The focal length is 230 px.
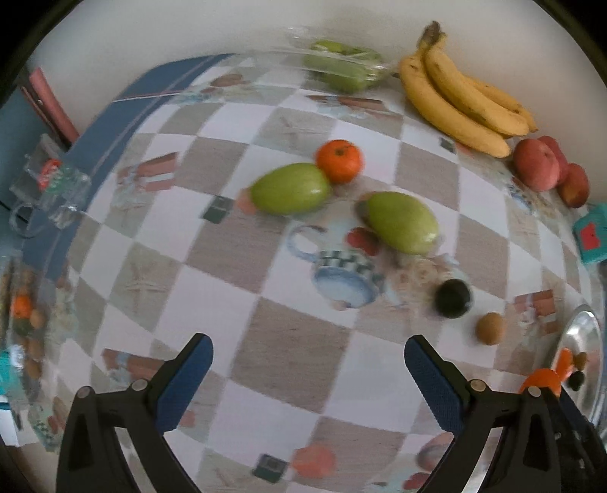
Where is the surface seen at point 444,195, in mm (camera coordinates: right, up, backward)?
(125, 65, -180)

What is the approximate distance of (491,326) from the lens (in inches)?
5.12

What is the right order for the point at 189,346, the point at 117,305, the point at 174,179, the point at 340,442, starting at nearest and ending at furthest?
the point at 189,346 < the point at 340,442 < the point at 117,305 < the point at 174,179

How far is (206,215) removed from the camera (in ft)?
0.577

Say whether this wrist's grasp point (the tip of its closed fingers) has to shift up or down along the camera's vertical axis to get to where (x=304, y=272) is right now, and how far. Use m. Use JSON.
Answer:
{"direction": "up", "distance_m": 0.031}

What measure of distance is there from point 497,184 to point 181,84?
0.478m

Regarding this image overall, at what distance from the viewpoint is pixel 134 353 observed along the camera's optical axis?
141 mm

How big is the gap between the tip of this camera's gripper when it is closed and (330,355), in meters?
0.031

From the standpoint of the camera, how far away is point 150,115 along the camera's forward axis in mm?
218

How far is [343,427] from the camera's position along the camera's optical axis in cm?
13.0

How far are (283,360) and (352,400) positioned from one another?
54mm

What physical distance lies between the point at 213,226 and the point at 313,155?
0.106 m

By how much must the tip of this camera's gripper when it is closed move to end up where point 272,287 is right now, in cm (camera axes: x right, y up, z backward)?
(-2.4, 2.1, -2.8)

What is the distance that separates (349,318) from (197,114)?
27.6cm

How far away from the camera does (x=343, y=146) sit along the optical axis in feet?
0.521

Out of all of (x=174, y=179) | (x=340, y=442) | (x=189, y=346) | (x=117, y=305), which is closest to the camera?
(x=189, y=346)

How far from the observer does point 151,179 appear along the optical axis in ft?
0.621

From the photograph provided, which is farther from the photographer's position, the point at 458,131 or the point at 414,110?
the point at 414,110

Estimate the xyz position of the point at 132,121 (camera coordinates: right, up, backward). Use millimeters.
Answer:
(-272, 227, -232)

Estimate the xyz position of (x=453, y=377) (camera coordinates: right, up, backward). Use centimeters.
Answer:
(5.6, -4.2, -6.9)

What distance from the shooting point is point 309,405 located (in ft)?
0.442

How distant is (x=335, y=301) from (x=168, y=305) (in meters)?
0.125

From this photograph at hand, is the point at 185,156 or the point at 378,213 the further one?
the point at 185,156

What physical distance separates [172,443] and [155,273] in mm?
140

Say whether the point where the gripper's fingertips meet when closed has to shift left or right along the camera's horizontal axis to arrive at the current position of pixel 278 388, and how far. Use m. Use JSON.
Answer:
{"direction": "left", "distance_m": 0.018}

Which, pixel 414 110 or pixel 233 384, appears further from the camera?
pixel 414 110

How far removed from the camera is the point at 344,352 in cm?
14.6
